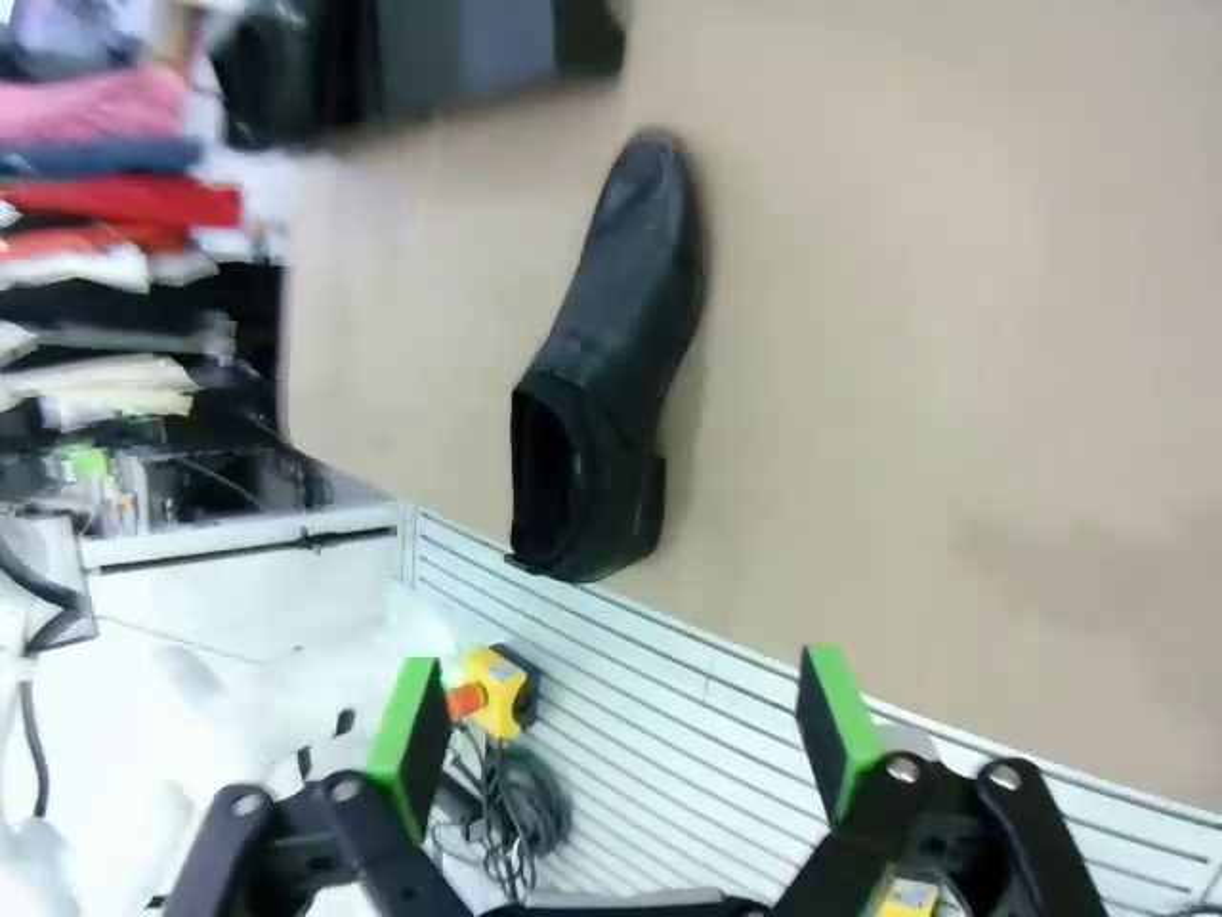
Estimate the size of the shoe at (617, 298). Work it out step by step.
Physical size ≈ 26.9 cm
Edge pixels: (565, 579), (648, 134)
Size in pixels = √((648 - 565)² + (579 - 134)²) = 453 px
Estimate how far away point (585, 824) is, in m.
0.740
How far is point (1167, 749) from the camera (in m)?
0.246
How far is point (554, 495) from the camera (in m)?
0.403
